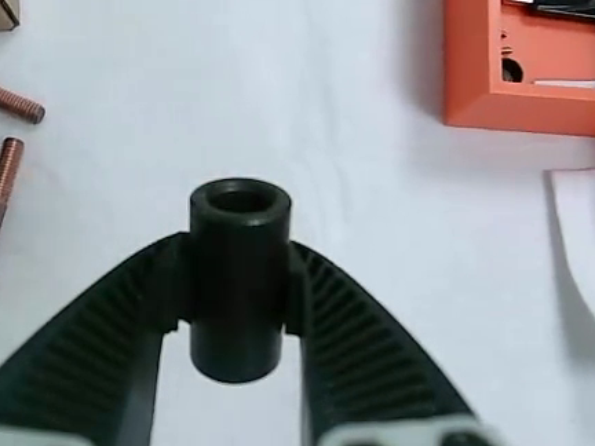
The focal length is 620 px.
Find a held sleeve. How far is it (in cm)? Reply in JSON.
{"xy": [240, 238], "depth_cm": 12.4}
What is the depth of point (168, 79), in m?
0.294
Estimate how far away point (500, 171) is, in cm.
29.3
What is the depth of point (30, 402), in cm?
8.6
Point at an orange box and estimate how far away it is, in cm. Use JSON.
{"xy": [548, 106], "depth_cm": 26.2}
